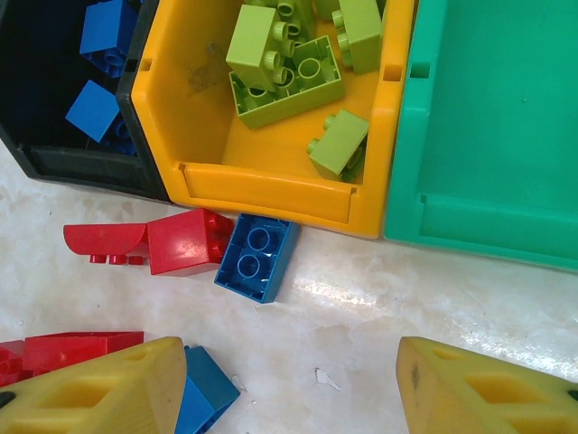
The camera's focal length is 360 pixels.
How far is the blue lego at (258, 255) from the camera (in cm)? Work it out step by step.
Actual size ≈ 3.5 cm
Endpoints: (229, 244), (286, 266)
Apparent size = √((286 − 229)² + (266 − 244)²) = 61 px
Depth = focal length × actual size ÷ apparent size = 360 × 3.5 ÷ 61 = 20.7 cm
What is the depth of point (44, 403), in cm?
6.1
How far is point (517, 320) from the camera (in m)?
0.17
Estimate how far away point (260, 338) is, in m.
0.21
